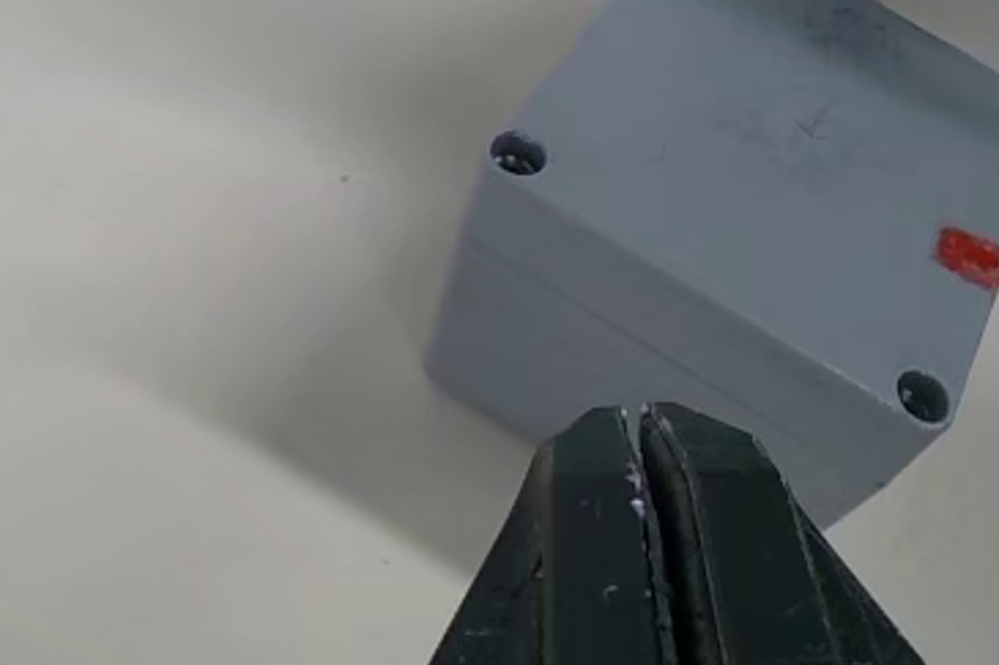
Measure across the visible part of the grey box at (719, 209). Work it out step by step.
Real size ≈ 7.2 cm
Opposite edges: (504, 135), (993, 303)
Apparent size = √((993 - 504)² + (303 - 135)²) = 517 px
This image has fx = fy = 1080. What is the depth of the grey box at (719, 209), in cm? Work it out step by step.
Depth = focal length · real size / apparent size = 1080 · 7.2 / 517 = 15.0 cm
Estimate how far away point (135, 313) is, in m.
0.17
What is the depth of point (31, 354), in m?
0.17
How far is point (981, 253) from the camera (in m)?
0.16
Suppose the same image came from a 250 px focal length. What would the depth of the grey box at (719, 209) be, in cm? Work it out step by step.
Depth = focal length · real size / apparent size = 250 · 7.2 / 517 = 3.5 cm
